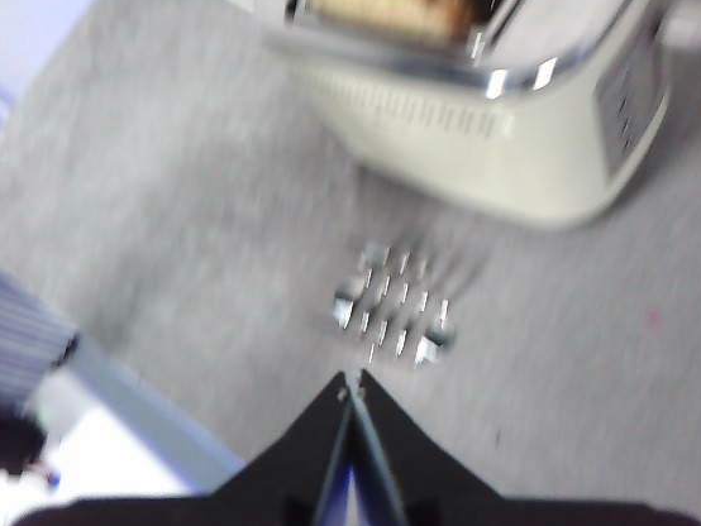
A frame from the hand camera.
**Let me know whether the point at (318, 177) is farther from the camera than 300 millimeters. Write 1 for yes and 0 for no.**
1

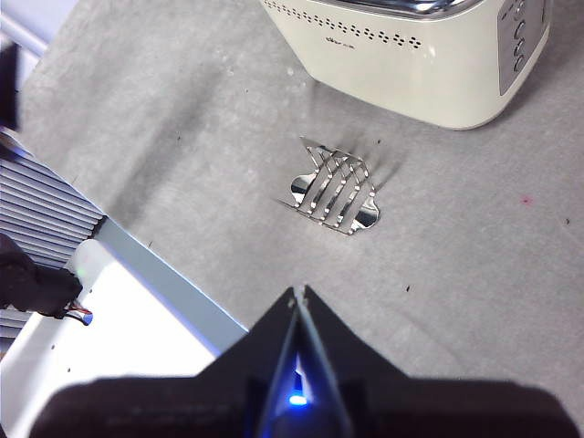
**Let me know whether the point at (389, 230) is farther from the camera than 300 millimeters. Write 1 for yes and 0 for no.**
1

